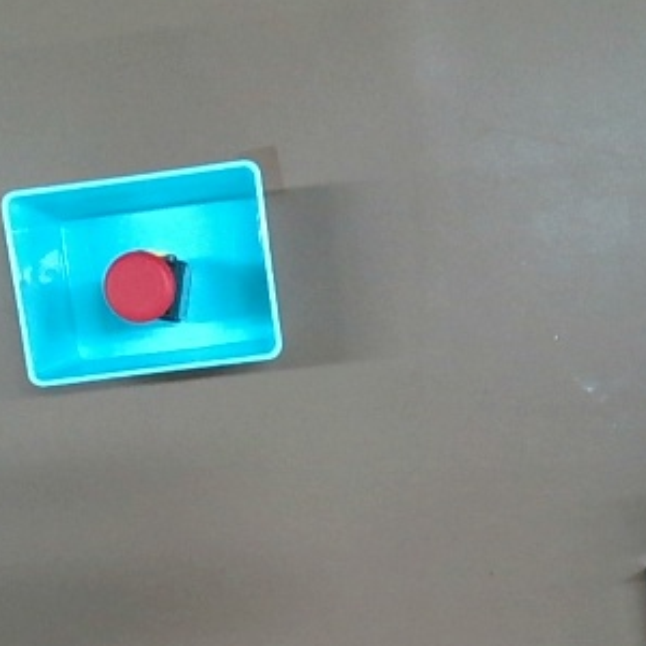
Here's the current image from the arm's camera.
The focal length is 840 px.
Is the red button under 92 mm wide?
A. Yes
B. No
A. Yes

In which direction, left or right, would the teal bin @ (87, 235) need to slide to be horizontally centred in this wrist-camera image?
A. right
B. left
A. right

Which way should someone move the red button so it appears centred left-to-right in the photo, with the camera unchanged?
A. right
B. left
A. right

